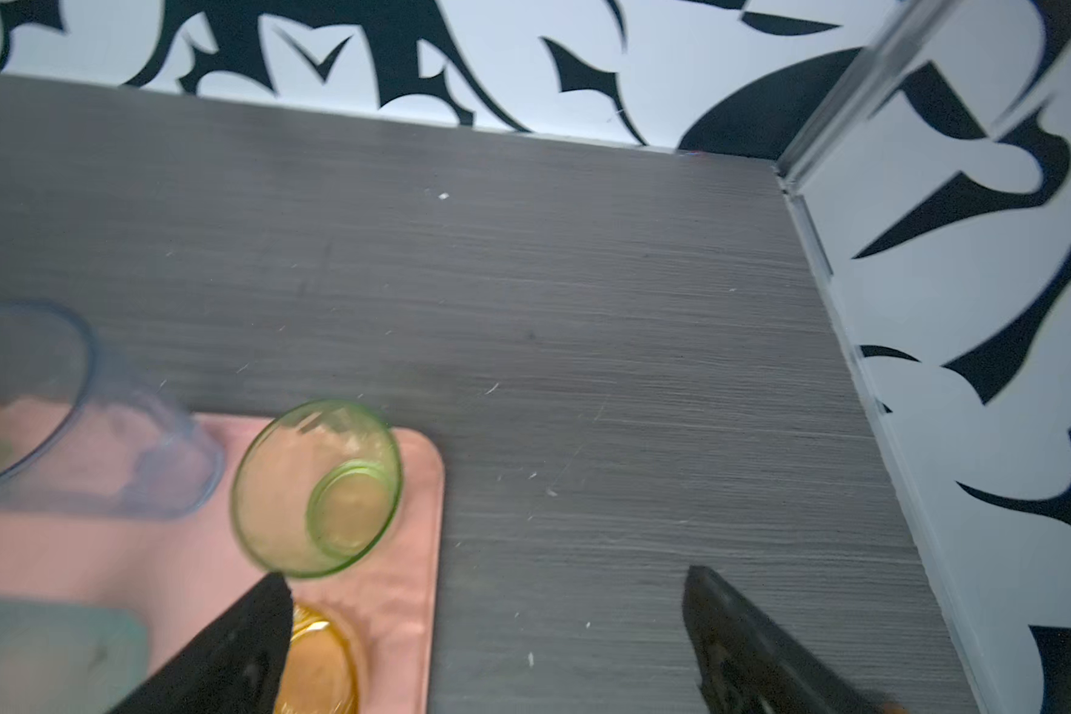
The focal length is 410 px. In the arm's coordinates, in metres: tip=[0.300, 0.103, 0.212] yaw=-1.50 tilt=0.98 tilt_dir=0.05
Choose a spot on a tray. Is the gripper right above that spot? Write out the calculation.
Tray: pixel (173, 571)
Spot straight below the gripper: (477, 593)
Offset right in the image: about -0.197 m
Offset up in the image: about 0.013 m
Image right, in the arm's axes = (cos(yaw), sin(yaw)) = (cos(-1.50), sin(-1.50)) = (0.071, -0.997)
Image up, in the arm's axes = (-sin(yaw), cos(yaw)) = (0.997, 0.071)
Move = offset right * image right + offset up * image up = -0.197 * (0.071, -0.997) + 0.013 * (0.997, 0.071) = (-0.001, 0.197) m
Target = tip + move = (0.300, 0.103) + (-0.001, 0.197) = (0.299, 0.300) m
Length of the move = sqrt((-0.001)^2 + 0.197^2) = 0.197 m
Lined up (within 0.02 m)? 0.197 >= 0.02, so no
